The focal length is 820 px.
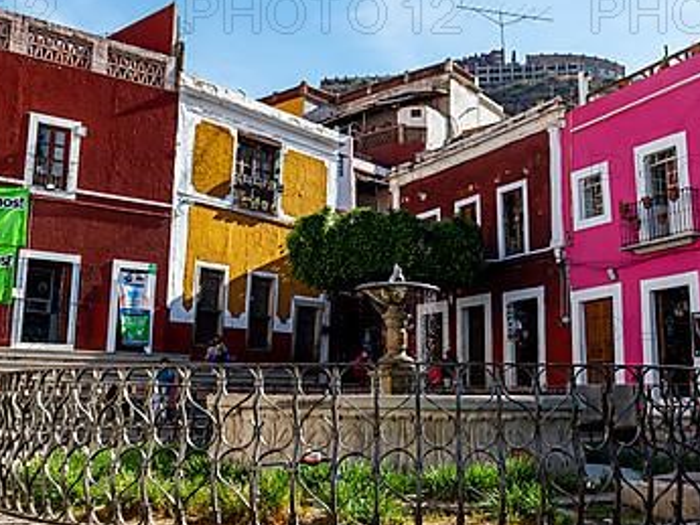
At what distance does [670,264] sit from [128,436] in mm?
11940

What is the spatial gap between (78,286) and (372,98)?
57.4ft

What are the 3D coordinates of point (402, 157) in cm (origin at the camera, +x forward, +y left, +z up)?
(2912, -189, 376)

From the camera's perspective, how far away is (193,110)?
20296 mm

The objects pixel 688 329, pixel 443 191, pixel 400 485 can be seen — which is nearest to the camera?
pixel 400 485

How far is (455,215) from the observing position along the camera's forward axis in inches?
804

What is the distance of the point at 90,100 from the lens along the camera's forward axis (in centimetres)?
1874

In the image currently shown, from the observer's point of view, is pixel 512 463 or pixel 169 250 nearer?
pixel 512 463

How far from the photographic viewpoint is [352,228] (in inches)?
722

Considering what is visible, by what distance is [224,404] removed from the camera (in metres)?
6.43

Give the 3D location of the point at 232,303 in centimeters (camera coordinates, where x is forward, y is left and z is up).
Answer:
(2069, 292, -100)

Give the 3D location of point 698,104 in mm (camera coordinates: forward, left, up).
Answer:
(14711, -6391, 2896)

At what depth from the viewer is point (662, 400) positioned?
19.8 feet

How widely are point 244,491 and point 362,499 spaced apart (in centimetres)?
87

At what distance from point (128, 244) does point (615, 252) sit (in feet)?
35.0

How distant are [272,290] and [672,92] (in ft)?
36.3

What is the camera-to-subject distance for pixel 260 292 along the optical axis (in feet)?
70.5

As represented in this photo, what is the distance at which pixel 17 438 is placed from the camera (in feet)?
22.1

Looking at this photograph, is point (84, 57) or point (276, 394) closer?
point (276, 394)

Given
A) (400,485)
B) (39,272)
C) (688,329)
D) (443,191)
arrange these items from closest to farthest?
1. (400,485)
2. (688,329)
3. (39,272)
4. (443,191)

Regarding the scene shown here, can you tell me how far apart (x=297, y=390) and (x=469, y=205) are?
15.2 metres

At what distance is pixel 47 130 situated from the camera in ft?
59.7

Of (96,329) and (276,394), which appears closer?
(276,394)
